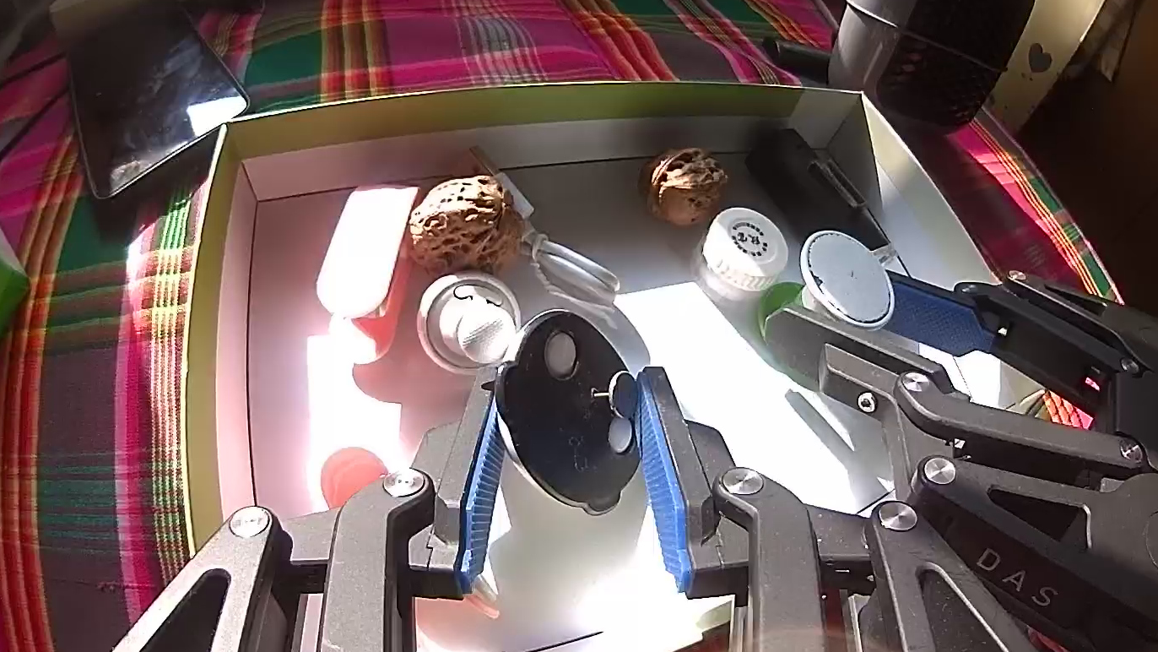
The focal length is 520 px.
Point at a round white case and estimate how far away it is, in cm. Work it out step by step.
Pixel: (466, 323)
Edges: (452, 373), (483, 273)
Size in the image = √((483 - 452)² + (373 - 273)²) = 105 px
Real size ≈ 2.6 cm
Depth = focal length · real size / size in the image = 520 · 2.6 / 105 = 12.9 cm
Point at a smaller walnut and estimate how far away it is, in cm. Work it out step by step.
Pixel: (685, 187)
Edges: (667, 223), (696, 148)
Size in the image = √((696 - 667)² + (223 - 148)²) = 80 px
Real size ≈ 2.6 cm
Depth = focal length · real size / size in the image = 520 · 2.6 / 80 = 16.9 cm
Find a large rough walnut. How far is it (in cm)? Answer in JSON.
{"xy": [466, 225], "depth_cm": 12.4}
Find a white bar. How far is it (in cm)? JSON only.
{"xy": [365, 251], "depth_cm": 11.9}
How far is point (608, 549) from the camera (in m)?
0.11
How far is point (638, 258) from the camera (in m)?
0.16
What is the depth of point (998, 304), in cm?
11.7
